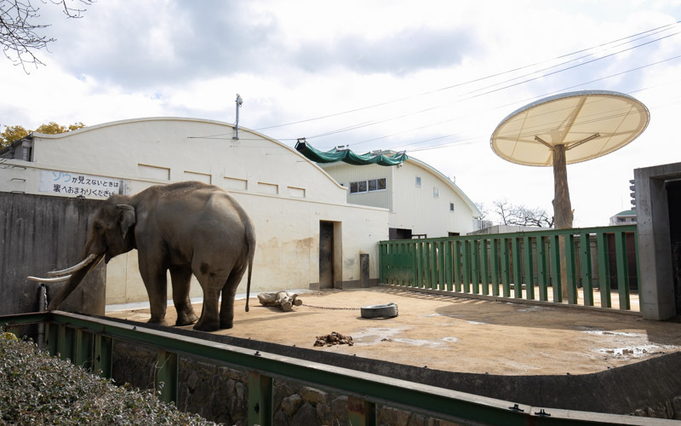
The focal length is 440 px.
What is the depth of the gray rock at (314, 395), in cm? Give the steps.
Edges: (300, 391), (328, 399)
Physical size: about 26.0 cm
Apparent size = sqrt((328 - 300)^2 + (399 - 391)^2) = 29 px
Distance from the camera = focal length * physical size / apparent size = 440 * 26.0 / 29 = 394.5 cm
